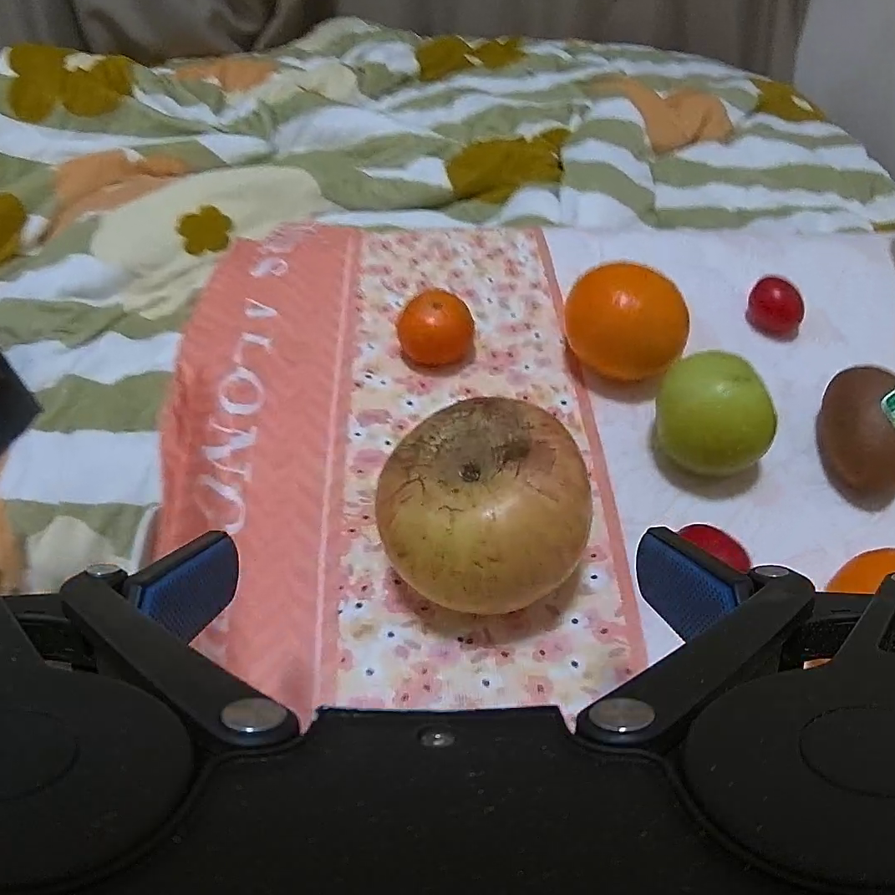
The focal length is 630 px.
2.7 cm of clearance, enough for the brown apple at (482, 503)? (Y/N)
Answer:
N.
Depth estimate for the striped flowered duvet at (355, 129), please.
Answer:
81.9 cm.
